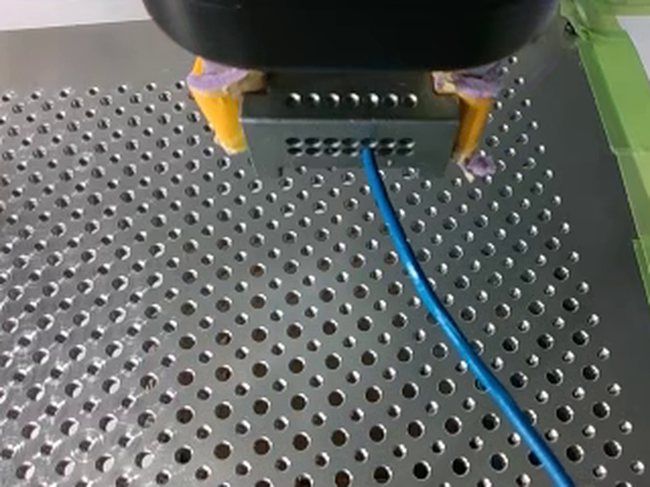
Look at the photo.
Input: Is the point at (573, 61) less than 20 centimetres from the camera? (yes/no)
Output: no
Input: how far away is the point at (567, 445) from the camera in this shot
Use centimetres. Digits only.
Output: 31.6
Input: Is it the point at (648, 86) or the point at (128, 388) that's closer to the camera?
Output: point at (128, 388)
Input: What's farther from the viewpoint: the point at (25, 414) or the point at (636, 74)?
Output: point at (636, 74)
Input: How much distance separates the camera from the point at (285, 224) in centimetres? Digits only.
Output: 38.3
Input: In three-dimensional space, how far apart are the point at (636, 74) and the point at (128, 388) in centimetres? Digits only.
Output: 39.7
